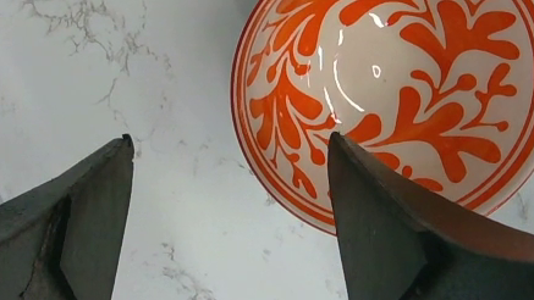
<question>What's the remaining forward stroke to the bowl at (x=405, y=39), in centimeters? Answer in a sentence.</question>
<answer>Moving straight along its axis, the tool tip reaches the level of the bowl at (x=405, y=39) after 6.7 centimeters.</answer>
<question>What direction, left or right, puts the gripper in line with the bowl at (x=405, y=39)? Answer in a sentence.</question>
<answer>In the photo, the bowl at (x=405, y=39) is found to the right of the gripper.</answer>
